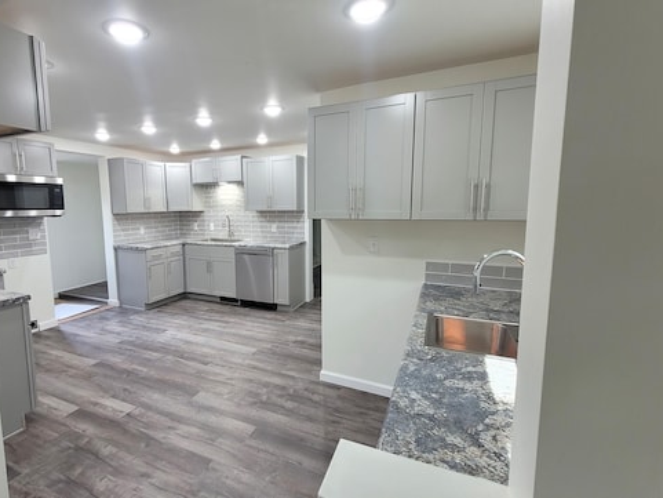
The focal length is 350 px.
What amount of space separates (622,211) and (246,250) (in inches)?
188

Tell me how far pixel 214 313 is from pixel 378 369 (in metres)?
2.77

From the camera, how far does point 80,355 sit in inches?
127

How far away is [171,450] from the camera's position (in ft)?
6.71

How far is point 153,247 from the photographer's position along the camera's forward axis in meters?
4.72

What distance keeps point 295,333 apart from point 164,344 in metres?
1.48

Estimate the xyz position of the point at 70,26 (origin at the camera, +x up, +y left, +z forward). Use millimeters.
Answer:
(1097, 1291, 1560)

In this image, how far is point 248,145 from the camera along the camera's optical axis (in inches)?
202

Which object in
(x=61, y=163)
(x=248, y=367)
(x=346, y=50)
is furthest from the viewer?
(x=61, y=163)

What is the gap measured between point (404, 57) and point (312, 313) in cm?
347

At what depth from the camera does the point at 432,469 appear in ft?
2.12

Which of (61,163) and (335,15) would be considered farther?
(61,163)

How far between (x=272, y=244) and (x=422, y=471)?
14.6ft

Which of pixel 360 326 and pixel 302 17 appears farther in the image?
pixel 360 326

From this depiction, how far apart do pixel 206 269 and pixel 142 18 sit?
13.3 feet

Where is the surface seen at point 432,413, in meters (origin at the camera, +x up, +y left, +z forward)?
(-0.48, -0.28, 1.06)

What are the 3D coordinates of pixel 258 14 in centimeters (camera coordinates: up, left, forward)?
(110, 35, 159)

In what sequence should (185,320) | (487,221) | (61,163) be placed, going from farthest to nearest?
(61,163) → (185,320) → (487,221)

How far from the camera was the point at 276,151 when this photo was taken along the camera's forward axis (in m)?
5.27

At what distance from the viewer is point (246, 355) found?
344 centimetres

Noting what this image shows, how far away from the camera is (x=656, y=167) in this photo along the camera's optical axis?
14.8 inches

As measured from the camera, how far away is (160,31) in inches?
65.4

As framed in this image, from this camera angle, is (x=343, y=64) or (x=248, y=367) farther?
(x=248, y=367)
